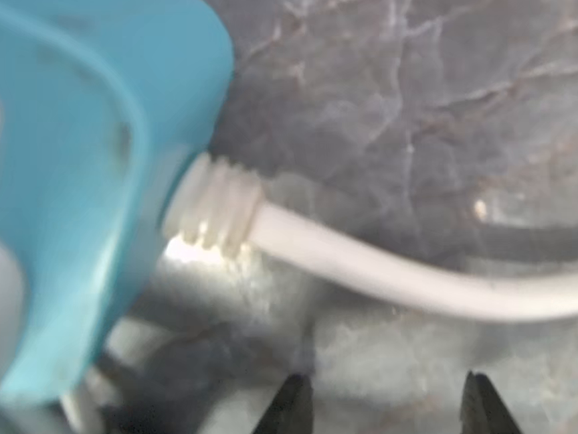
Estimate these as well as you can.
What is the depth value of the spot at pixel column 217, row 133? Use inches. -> 3 inches
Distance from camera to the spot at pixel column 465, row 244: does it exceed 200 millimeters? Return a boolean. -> false
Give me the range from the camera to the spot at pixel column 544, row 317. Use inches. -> 3 inches
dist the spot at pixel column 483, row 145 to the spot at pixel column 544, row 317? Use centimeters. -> 3 centimeters
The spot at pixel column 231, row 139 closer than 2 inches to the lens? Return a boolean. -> false
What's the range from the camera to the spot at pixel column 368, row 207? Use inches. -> 3 inches
